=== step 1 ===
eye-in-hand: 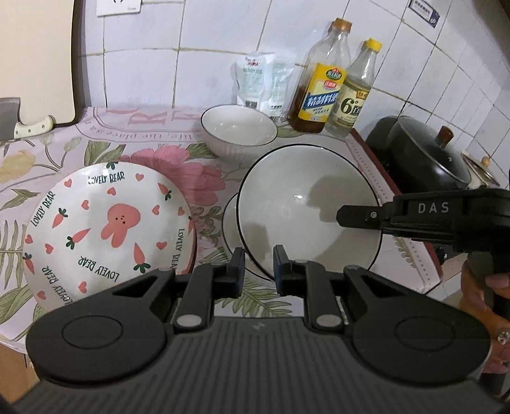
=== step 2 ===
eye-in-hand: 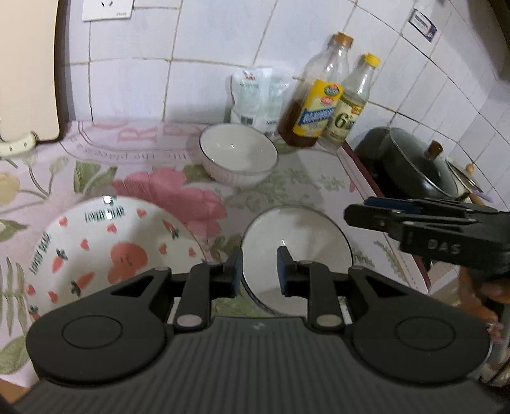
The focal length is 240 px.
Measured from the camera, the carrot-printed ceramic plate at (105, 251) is 213 mm away.
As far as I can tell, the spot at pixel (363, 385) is 35 mm from the camera.
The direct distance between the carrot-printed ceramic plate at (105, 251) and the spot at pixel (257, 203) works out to 223 mm.
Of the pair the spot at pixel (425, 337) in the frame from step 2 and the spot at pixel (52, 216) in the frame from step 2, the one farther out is the spot at pixel (52, 216) in the frame from step 2.
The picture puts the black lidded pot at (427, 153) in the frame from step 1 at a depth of 392 mm.
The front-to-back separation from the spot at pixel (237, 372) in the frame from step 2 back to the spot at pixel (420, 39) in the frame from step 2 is 342 mm.
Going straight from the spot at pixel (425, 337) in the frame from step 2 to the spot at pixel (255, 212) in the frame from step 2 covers 305 mm.
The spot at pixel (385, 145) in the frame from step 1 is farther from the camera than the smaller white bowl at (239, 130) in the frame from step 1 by 132 mm.
